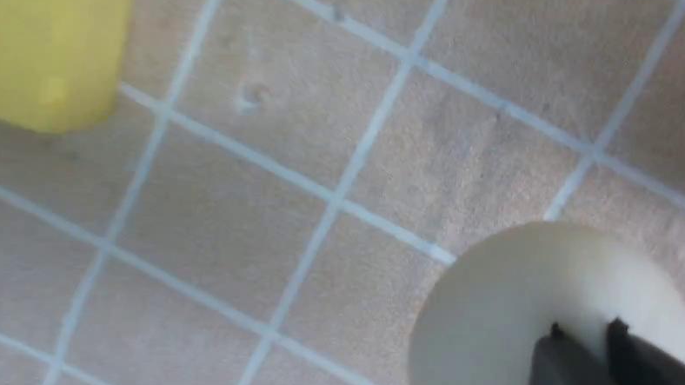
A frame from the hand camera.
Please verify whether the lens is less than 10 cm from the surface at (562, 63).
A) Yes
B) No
B
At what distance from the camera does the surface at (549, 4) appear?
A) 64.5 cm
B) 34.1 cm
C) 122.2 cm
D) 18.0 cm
D
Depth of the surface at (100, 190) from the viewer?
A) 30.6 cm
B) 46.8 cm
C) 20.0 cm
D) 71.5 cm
C
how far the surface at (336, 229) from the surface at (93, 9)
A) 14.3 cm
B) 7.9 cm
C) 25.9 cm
B
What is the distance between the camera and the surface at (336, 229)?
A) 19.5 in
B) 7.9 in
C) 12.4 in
B
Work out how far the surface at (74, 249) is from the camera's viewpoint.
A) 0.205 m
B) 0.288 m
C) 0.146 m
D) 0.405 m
A
